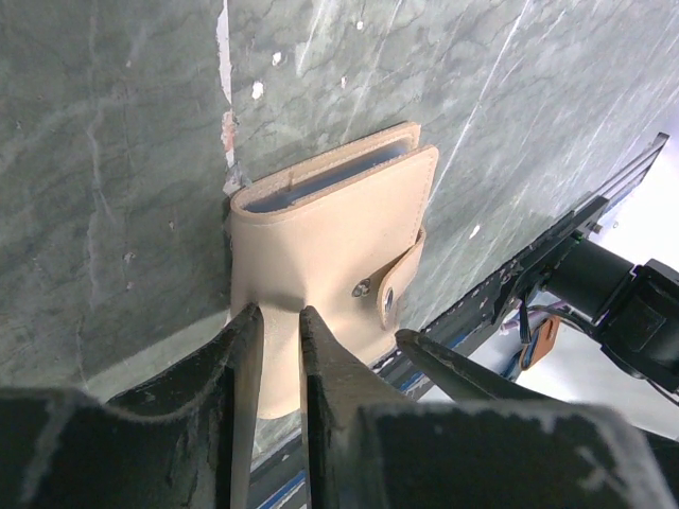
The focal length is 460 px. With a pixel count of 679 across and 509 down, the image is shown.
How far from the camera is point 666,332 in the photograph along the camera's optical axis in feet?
1.288

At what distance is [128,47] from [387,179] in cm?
8.3

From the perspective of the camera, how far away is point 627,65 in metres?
0.327

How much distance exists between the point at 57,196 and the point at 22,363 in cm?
4.5

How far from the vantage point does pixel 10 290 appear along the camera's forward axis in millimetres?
91

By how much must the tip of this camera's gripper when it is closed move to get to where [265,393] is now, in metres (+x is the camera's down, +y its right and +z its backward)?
(0.036, -0.009, -0.027)

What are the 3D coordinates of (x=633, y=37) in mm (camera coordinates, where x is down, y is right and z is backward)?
(-136, 184, -304)

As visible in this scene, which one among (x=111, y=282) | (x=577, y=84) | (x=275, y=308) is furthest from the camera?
(x=577, y=84)

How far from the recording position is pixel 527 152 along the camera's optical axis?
278 millimetres

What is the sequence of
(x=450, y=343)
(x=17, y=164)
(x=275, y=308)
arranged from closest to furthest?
1. (x=17, y=164)
2. (x=275, y=308)
3. (x=450, y=343)

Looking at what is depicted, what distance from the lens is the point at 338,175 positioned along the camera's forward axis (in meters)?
0.149

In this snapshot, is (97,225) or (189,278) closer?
(97,225)

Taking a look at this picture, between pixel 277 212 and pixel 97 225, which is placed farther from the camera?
pixel 277 212

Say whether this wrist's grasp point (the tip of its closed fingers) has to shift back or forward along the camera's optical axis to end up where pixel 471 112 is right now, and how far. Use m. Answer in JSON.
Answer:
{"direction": "forward", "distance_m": 0.052}

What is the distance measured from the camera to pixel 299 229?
12.8 cm

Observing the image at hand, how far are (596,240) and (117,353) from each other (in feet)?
2.463

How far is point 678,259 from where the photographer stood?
679mm

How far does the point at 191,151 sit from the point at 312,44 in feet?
0.136

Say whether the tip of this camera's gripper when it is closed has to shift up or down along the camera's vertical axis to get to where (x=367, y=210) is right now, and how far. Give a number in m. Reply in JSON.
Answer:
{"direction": "up", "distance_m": 0.032}

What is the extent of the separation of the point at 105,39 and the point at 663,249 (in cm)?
78.7

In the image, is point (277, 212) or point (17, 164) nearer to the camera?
point (17, 164)

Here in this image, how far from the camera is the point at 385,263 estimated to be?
17.3 cm

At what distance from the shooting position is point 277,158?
5.10 inches

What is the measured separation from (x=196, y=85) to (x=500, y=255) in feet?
1.001

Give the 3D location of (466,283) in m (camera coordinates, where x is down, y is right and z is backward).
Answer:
(0.021, 0.090, -0.338)

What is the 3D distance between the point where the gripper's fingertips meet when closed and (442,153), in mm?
103

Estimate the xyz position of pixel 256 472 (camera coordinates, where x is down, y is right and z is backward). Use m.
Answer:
(0.120, -0.046, -0.247)
